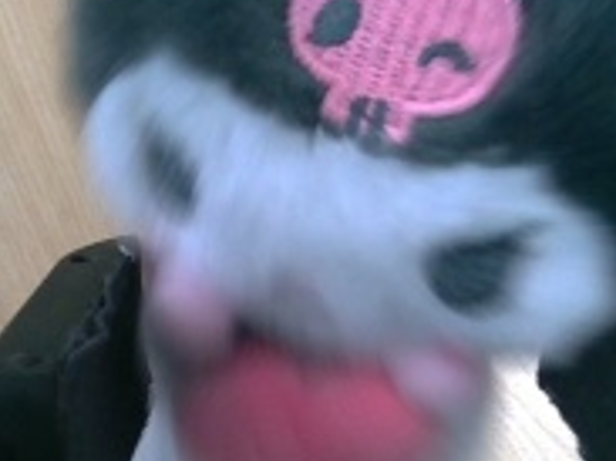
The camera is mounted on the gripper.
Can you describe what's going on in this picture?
A plush toy with a black top, a pale face and a pink embroidered skull fills most of the close-up view. A black object, probably part of the gripper, is at the lower left, and a light wood-look surface shows behind it. The toy's face is blurred, with dark eyes and a reddish-pink area below.
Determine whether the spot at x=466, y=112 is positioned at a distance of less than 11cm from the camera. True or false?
true
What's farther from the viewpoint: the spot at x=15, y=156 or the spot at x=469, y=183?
The spot at x=15, y=156 lies farther out.
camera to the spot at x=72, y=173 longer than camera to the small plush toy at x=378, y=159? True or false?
true
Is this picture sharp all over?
No, much of it is blurry.
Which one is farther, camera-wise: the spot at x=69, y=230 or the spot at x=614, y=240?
My answer is the spot at x=69, y=230.
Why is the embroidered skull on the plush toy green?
It's actually pink.
